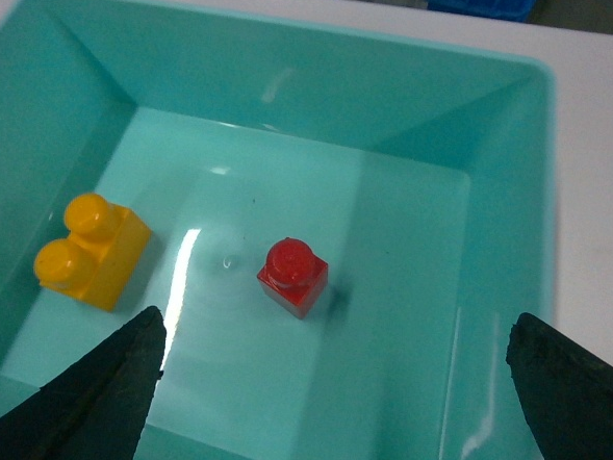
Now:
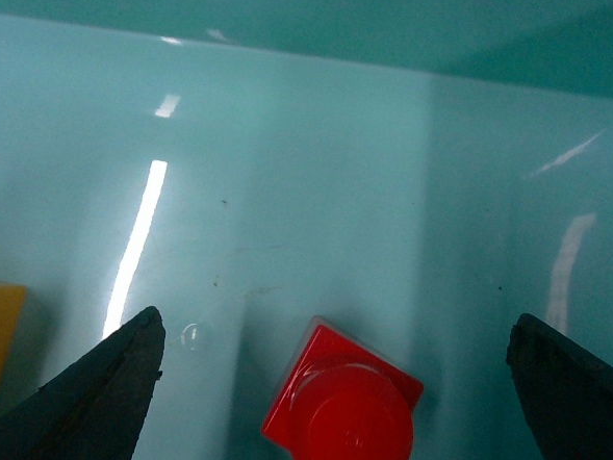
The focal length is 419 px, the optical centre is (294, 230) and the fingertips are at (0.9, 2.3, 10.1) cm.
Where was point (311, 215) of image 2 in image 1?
[296, 211]
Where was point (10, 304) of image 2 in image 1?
[146, 235]
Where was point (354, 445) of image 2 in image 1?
[289, 259]
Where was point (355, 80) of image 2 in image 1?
[329, 152]
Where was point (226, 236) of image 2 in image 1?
[252, 217]
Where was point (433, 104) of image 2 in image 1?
[365, 165]
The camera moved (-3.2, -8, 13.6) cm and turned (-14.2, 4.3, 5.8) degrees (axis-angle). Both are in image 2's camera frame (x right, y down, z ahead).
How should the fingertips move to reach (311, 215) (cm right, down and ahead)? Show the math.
In image 1: (296, 211)
Lens distortion: small
Corrected for the turn = (296, 211) rotated by (14.2, -4.3, -5.8) degrees = (256, 105)
Shift in y = 105 - 215 = -110 px
Pixels from centre = 105 - 230 = -125 px
Depth = (focal length × move down - pixels from centre × move ahead) / shift = (419 × (-8) - (-125) × 13.6) / (-110) = (-3352 - (-1700)) / (-110) = -1652 / (-110) = 15.0 cm
Right of the camera = (x - centre x) × depth / focal length = (311 - 294) × 15.0 / 419 = 0.6 cm
Down from the camera = (y - centre y) × depth / focal length = (215 - 230) × 15.0 / 419 = -0.5 cm
Offset = (right, down, depth) - fingertips = (0.6, -0.5, 15.0) - (0.9, 2.3, 10.1) = (-0.3, -2.8, 4.9) cm
Between the fingers? no
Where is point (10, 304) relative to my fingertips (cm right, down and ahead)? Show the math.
In image 1: (146, 235)
Lens distortion: small
Corrected for the turn = (146, 235) rotated by (14.2, -4.3, -5.8) degrees = (101, 146)
Shift in y = 146 - 304 = -158 px
Pixels from centre = 146 - 230 = -84 px
Depth = (focal length × move down - pixels from centre × move ahead) / shift = (419 × (-8) - (-84) × 13.6) / (-158) = (-3352 - (-1142.4)) / (-158) = -2209.6 / (-158) = 14.0 cm
Right of the camera = (x - centre x) × depth / focal length = (10 - 294) × 14.0 / 419 = -9.5 cm
Down from the camera = (y - centre y) × depth / focal length = (304 - 230) × 14.0 / 419 = 2.5 cm
Offset = (right, down, depth) - fingertips = (-9.5, 2.5, 14.0) - (0.9, 2.3, 10.1) = (-10.4, 0.2, 3.9) cm
Between the fingers? no
